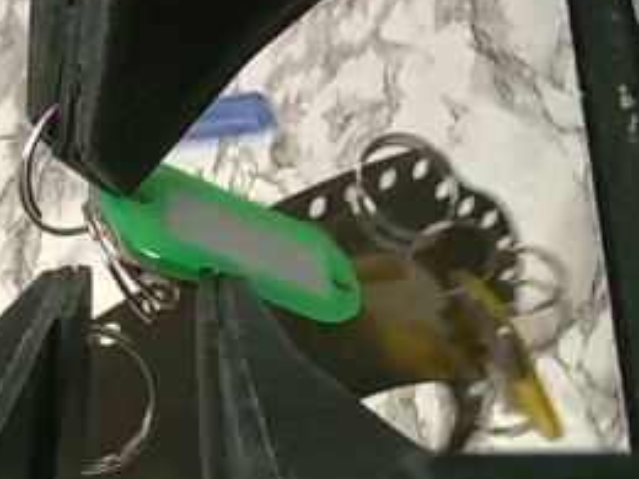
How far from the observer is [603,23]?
1.667 feet

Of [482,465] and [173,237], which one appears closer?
[482,465]

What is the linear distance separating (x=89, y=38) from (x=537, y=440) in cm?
31.0

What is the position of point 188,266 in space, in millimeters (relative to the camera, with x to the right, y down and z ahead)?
(-21, 4, 152)

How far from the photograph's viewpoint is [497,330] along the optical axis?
42.8 cm

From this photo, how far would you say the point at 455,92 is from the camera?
51.3cm

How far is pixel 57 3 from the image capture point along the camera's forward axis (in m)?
0.13

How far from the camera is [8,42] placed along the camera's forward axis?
706 millimetres

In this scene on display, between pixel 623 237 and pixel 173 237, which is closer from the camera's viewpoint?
pixel 173 237

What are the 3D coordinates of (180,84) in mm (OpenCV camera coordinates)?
(-20, -23, 139)

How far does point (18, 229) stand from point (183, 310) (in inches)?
5.88

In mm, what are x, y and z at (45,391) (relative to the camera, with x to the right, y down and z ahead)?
(-30, 17, 104)

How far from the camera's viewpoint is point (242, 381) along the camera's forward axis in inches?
3.88

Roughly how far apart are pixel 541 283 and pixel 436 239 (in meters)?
0.06

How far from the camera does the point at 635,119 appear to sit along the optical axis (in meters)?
0.47

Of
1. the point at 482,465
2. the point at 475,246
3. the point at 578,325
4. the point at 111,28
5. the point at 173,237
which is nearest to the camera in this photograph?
the point at 482,465

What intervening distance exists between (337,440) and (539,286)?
361 mm

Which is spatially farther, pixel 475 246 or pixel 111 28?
pixel 475 246

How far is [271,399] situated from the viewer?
0.309 ft

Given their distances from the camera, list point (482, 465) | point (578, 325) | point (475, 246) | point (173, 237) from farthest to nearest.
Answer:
point (475, 246) → point (578, 325) → point (173, 237) → point (482, 465)

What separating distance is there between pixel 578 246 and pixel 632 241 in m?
0.02

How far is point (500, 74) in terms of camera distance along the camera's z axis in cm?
50.8

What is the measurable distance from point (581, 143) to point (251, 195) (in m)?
0.17
